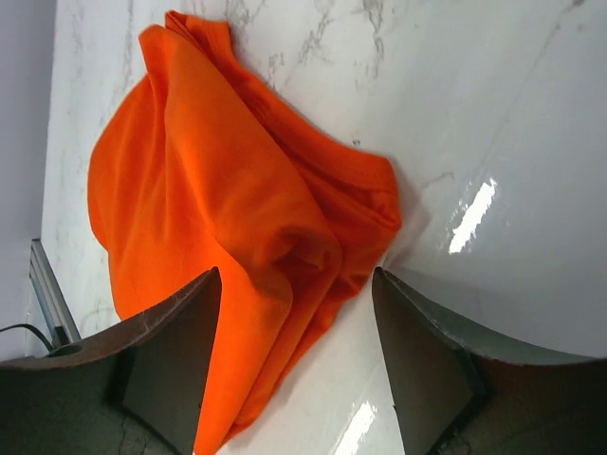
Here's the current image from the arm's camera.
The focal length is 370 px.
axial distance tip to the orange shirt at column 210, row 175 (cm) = 3.3
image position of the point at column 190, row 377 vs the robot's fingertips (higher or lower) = lower
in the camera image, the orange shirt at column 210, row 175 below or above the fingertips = above
